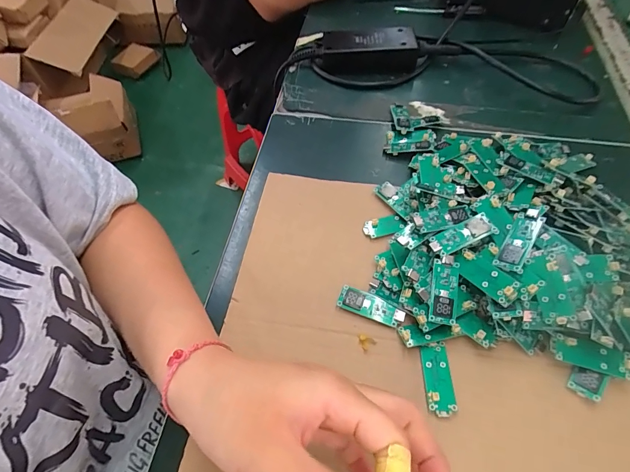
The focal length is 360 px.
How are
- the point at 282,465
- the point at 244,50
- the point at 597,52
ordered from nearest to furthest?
1. the point at 282,465
2. the point at 597,52
3. the point at 244,50

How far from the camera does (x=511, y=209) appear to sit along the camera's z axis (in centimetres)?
29.4

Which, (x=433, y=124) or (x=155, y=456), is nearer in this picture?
(x=155, y=456)

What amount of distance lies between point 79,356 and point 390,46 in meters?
0.432

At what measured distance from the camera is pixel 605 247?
0.266 m

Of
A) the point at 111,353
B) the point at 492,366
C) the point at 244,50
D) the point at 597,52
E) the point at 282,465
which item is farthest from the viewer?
the point at 244,50

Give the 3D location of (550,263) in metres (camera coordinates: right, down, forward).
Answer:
(0.161, 0.019, 0.250)

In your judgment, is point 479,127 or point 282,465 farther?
point 479,127

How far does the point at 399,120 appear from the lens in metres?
0.397

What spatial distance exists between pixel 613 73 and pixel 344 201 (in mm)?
394

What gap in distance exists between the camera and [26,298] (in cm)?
17.8

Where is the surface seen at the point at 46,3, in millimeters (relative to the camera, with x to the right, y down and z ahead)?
(-992, -856, 1345)

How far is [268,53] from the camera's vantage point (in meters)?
0.711

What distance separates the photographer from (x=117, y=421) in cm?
25.0

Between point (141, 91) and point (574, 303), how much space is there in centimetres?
164.7

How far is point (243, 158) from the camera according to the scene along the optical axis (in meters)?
1.363

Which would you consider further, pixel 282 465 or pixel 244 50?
pixel 244 50

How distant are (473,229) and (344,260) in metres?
0.105

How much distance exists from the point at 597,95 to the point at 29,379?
0.580 metres

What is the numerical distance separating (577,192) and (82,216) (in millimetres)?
399

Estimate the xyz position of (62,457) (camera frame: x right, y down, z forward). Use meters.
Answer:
(-0.136, 0.119, 0.196)

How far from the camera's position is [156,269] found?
0.268 m

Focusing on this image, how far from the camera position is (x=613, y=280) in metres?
0.254
